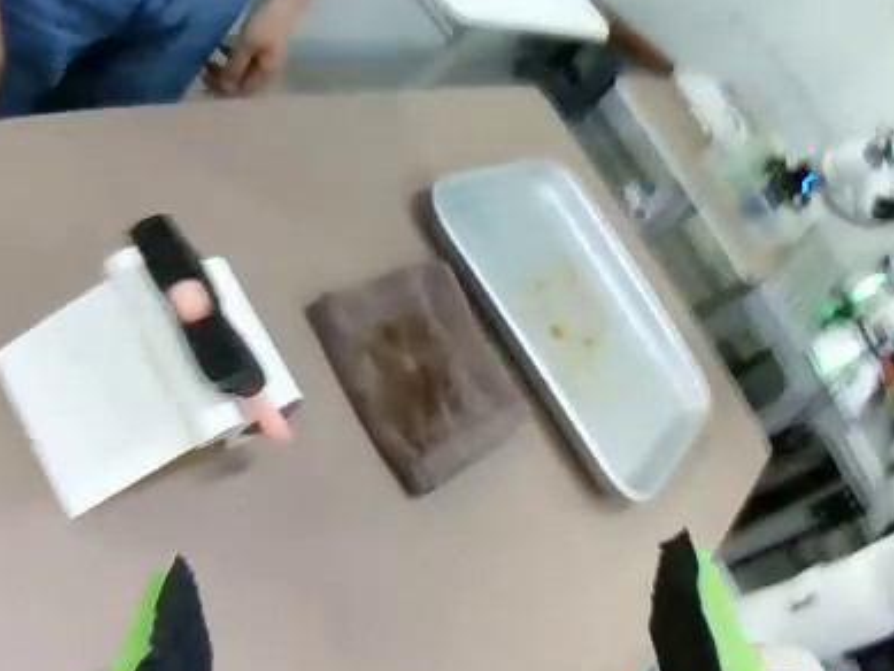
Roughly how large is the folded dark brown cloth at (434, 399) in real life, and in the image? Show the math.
True span ≈ 16.4 cm
Edges: (367, 280), (472, 464)
Apparent span = √((472 − 367)² + (464 − 280)²) = 212 px
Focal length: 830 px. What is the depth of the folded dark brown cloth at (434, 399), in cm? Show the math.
Distance from the camera = focal length × true span ÷ apparent span = 830 × 16.4 ÷ 212 = 64.2 cm
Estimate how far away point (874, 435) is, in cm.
187.5
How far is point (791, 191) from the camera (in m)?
1.876
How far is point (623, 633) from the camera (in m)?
0.648
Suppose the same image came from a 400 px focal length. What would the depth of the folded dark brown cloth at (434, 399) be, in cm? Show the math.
Distance from the camera = focal length × true span ÷ apparent span = 400 × 16.4 ÷ 212 = 30.9 cm
